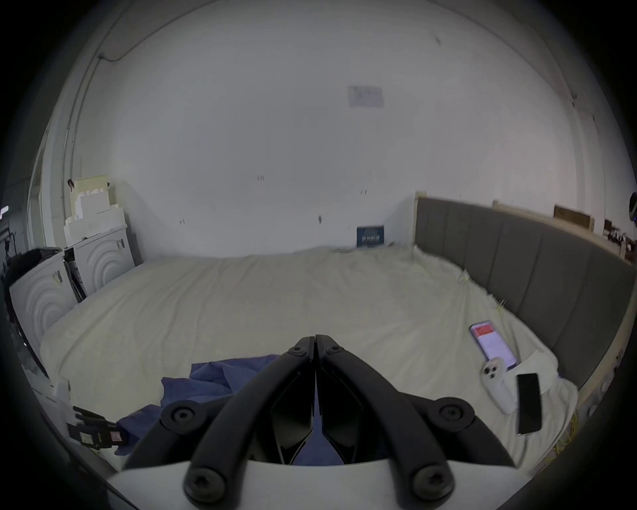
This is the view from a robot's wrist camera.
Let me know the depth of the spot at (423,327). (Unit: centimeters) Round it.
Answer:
It's roughly 41 cm from the lens.
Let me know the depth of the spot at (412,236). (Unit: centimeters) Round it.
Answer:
It's roughly 111 cm from the lens.
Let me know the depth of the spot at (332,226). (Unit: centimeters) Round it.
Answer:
It's roughly 113 cm from the lens.
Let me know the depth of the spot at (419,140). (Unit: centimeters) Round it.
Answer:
It's roughly 94 cm from the lens.
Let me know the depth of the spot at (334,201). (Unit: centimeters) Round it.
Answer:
It's roughly 108 cm from the lens.
